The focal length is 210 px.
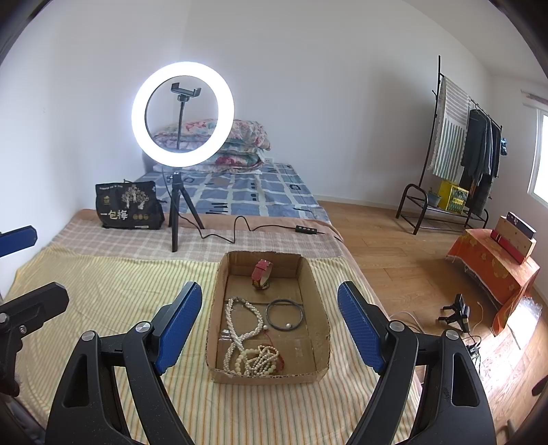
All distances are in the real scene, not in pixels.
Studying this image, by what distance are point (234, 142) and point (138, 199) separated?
0.744 metres

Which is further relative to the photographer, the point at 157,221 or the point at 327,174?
the point at 327,174

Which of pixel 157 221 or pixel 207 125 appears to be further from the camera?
pixel 207 125

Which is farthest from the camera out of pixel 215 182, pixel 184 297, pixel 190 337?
pixel 215 182

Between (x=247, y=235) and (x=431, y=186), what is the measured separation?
1963 millimetres

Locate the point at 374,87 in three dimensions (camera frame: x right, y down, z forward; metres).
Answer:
(0.907, -1.217, 1.365)

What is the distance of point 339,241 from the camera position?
66.6 cm

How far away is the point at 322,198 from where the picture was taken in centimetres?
188.5

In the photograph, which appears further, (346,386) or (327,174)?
(327,174)

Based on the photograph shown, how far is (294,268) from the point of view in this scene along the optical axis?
0.451 m

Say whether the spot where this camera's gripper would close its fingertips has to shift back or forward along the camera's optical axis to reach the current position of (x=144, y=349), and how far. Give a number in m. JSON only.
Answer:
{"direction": "back", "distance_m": 0.072}

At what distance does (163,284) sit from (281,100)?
1.572 m

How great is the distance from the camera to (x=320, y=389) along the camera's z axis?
0.240m

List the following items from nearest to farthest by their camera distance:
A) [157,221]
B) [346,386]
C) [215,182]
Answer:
[346,386]
[157,221]
[215,182]

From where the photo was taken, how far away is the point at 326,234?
2.119ft

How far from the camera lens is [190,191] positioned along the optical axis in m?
0.907

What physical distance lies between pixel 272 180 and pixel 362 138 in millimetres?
1028

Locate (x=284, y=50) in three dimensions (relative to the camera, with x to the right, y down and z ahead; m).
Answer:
(0.120, -1.396, 1.224)

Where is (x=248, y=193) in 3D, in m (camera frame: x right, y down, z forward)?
(-0.096, -0.158, 0.972)

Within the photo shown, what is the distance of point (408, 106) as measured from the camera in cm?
142.7

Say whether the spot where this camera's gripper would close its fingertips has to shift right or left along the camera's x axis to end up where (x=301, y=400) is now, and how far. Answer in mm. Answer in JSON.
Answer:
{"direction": "right", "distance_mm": 45}

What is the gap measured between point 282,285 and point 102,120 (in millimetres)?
977

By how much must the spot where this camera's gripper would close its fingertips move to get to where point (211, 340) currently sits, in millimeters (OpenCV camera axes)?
(-83, 123, 132)

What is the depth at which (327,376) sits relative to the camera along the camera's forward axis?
0.863ft

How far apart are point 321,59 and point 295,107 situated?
504 mm

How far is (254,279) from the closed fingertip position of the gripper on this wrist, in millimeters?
267

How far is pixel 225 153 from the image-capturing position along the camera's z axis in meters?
1.181
